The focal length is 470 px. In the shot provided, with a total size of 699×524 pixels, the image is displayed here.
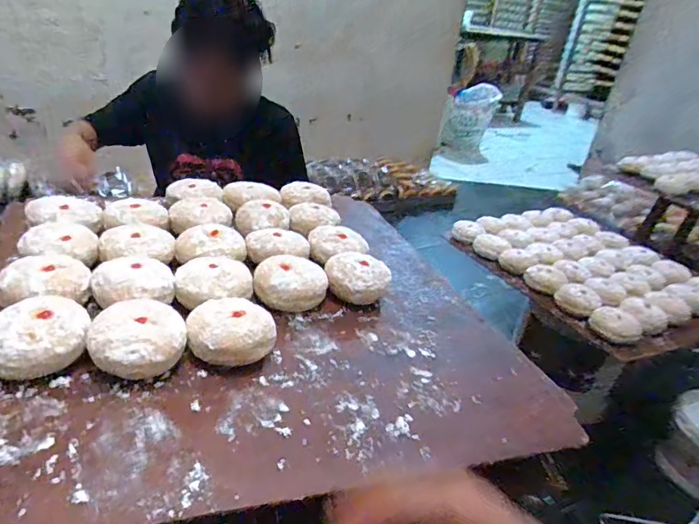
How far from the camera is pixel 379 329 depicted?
1.869ft

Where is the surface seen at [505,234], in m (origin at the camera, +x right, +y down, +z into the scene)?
(0.414, -0.074, 1.311)

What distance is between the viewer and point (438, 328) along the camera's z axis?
59.2cm

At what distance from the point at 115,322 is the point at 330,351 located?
0.722ft

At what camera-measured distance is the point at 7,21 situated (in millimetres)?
1732

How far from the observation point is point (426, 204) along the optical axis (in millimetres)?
2408

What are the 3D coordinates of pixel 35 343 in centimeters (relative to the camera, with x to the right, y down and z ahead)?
(-26.8, 7.0, 38.1)

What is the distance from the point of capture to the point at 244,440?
1.284 ft

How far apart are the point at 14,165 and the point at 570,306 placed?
137.0 centimetres

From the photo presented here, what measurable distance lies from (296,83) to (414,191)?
0.841 meters

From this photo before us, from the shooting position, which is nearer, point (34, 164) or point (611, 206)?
point (34, 164)

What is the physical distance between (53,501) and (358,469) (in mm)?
227

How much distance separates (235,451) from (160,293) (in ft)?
0.653

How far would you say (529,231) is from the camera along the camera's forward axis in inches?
52.36

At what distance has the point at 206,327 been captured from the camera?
1.459ft

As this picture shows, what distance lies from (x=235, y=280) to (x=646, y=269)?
1.049 metres

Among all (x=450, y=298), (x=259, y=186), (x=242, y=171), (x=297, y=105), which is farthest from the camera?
(x=297, y=105)

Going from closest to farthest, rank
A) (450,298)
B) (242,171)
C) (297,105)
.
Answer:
(450,298) < (242,171) < (297,105)

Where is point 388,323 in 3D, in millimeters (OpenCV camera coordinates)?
(46, 76, 585)

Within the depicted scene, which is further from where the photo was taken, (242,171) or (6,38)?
(6,38)

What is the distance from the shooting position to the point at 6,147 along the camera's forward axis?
1801 millimetres

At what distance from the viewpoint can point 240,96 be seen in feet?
3.764
